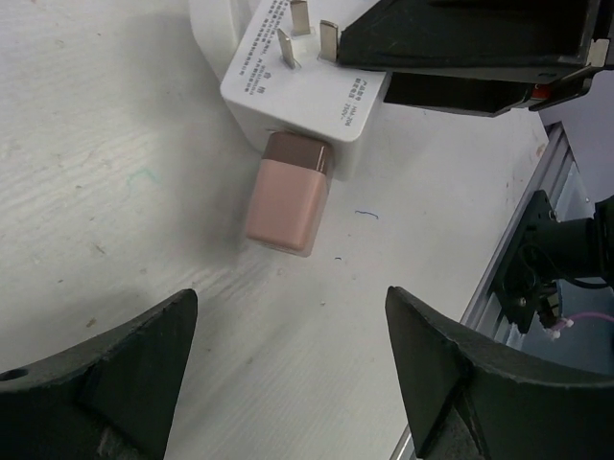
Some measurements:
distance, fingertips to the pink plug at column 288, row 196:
3.9 centimetres.
